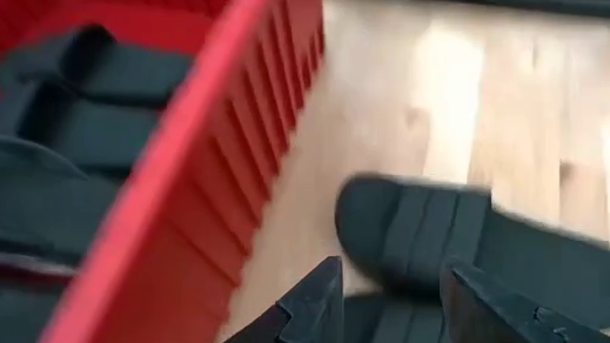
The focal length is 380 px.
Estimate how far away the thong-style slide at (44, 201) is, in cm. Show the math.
True span ≈ 10.0 cm
Edge pixels: (39, 263), (49, 150)
Apparent span = √((49 - 39)² + (263 - 150)²) = 113 px
Distance = focal length × true span / apparent span = 380 × 10.0 / 113 = 33.6 cm
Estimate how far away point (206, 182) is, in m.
0.247
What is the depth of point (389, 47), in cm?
49.8
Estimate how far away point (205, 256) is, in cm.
26.8
